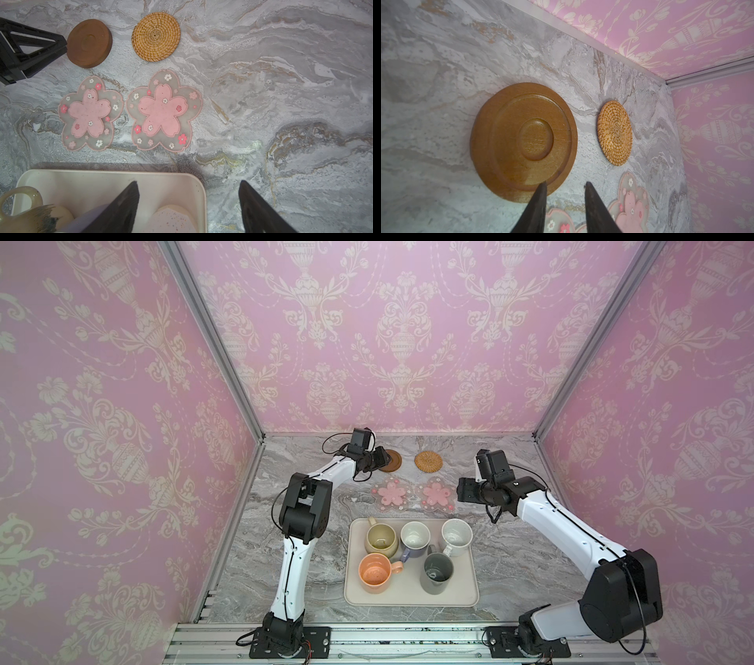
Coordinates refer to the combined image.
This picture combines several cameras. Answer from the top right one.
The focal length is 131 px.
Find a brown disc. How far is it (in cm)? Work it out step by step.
Pixel: (522, 139)
Edges: (472, 160), (575, 123)
Size in the image = √((575 - 472)² + (160 - 123)²) = 109 px
Actual size ≈ 10.8 cm
Depth = focal length · actual size / size in the image = 131 · 10.8 / 109 = 13.0 cm
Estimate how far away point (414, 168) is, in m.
0.087
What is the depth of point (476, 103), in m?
0.114
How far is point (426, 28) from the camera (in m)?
0.100
